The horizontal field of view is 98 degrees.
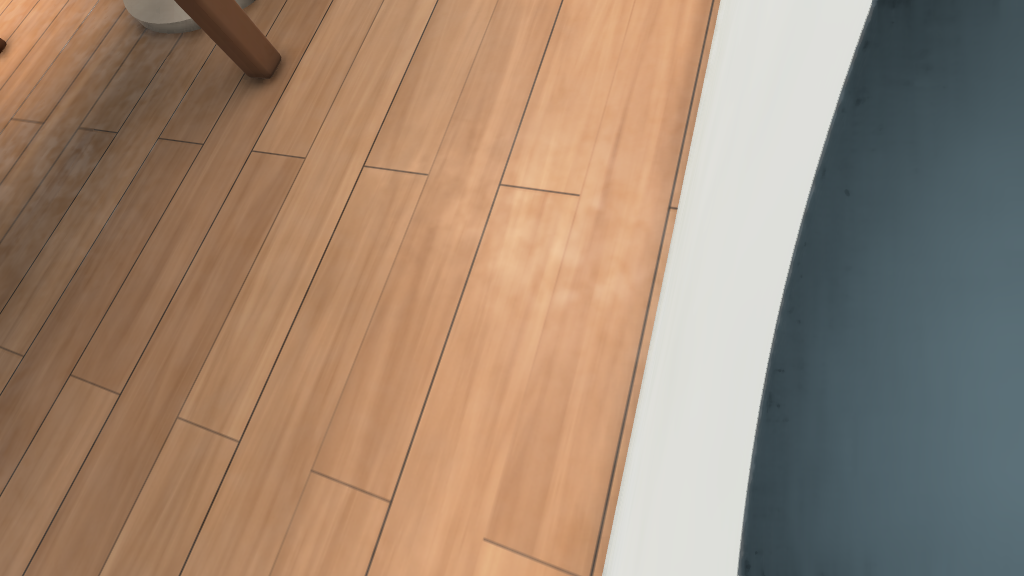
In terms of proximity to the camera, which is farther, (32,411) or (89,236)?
(89,236)

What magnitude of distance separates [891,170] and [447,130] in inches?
25.66

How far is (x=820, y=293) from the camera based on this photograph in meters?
0.19

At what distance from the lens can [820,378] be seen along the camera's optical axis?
0.17m

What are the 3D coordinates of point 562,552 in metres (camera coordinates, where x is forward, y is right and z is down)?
(0.477, 0.054, 0.281)

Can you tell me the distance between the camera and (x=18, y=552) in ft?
2.04

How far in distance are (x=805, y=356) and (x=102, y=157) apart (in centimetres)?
121.0

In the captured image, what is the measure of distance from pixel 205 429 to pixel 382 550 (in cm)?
31.6

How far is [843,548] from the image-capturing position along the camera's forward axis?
0.13 metres

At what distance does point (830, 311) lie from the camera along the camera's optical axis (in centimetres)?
17.5

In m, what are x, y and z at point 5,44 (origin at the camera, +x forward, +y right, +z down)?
(1.144, -1.288, -0.619)

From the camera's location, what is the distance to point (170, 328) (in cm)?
70.3

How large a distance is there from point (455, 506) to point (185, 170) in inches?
30.51

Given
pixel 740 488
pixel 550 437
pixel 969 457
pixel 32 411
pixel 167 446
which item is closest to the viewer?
pixel 740 488

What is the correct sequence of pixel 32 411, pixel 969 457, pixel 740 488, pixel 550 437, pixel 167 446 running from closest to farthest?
pixel 740 488 < pixel 969 457 < pixel 550 437 < pixel 167 446 < pixel 32 411

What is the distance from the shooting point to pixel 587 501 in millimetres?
489

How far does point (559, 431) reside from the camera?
52.1 centimetres

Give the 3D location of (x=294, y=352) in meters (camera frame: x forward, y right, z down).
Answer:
(0.638, -0.308, 0.091)

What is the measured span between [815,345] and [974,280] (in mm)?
91

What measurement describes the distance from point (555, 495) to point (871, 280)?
0.43 meters

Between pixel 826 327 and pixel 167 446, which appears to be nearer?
pixel 826 327

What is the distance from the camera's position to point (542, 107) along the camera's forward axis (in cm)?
69.4

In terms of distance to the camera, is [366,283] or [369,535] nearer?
[369,535]
